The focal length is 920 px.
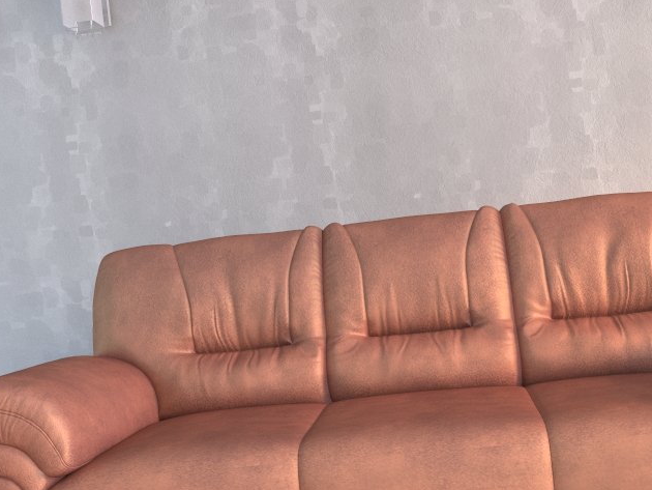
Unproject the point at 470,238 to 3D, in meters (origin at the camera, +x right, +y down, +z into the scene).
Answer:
(0.43, -0.02, 2.75)

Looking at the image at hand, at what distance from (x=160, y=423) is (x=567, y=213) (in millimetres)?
1347

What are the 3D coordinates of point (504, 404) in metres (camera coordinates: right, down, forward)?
(0.44, 0.39, 2.24)

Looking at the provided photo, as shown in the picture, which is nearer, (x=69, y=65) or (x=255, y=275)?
(x=255, y=275)

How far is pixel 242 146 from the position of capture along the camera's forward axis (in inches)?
151

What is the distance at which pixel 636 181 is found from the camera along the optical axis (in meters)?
3.64

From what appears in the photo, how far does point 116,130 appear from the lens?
3.91 metres

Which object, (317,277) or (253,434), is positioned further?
(317,277)

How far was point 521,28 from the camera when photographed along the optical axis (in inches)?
145

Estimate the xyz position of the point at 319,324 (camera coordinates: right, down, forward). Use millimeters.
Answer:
(-20, 239, 2744)

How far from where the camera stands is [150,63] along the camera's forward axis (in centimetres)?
389

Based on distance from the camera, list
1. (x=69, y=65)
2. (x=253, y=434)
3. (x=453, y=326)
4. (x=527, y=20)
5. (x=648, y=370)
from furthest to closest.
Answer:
(x=69, y=65) → (x=527, y=20) → (x=453, y=326) → (x=648, y=370) → (x=253, y=434)

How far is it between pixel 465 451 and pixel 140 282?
4.22ft

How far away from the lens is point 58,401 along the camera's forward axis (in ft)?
7.13

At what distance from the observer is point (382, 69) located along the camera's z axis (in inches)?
148

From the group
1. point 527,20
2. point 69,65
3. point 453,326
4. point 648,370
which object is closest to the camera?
point 648,370

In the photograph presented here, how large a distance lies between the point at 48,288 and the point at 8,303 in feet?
0.62

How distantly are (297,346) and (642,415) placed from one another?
3.52 ft

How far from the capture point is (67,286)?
3.93 metres

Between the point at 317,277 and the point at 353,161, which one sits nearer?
the point at 317,277

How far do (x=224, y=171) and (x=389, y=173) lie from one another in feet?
2.27

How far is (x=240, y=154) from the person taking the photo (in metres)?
3.84

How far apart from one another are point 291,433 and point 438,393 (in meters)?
0.50
